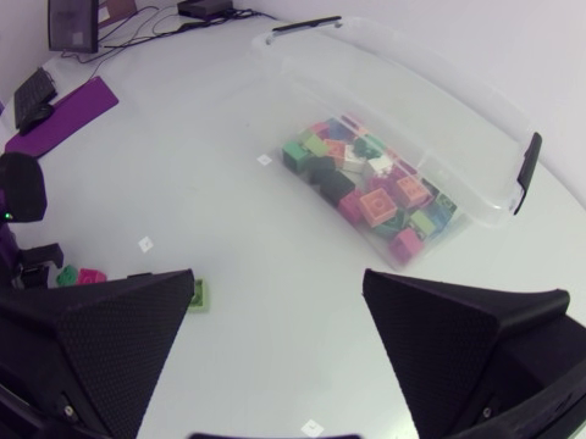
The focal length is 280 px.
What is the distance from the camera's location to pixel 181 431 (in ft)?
0.661

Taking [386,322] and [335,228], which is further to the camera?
[335,228]

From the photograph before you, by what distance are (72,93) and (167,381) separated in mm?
756

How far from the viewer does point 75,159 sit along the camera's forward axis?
389 millimetres

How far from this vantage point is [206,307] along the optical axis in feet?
0.845

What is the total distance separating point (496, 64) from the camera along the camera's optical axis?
39.6cm

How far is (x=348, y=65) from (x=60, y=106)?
0.708 meters

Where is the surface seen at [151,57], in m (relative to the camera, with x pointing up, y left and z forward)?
(0.440, 0.384, 0.594)

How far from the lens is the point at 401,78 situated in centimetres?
30.8

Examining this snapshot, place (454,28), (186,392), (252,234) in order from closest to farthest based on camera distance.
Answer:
(186,392) → (252,234) → (454,28)

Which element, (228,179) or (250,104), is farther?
(250,104)

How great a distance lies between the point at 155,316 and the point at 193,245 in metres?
0.253

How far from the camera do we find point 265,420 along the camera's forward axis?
21.7 cm

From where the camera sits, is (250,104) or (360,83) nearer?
(360,83)

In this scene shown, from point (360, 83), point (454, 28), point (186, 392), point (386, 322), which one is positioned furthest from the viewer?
point (454, 28)

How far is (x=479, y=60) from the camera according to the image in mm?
422

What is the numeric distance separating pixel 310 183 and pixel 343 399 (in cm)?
25.8

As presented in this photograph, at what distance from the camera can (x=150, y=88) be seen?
19.75 inches

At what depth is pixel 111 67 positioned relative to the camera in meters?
0.588

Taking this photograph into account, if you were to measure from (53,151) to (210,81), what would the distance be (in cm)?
37.6

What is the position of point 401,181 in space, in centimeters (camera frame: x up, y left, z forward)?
(3.0, -8.6, 20.8)

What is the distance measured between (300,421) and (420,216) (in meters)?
0.220

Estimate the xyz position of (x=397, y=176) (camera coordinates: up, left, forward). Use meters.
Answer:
(0.034, -0.083, 0.208)
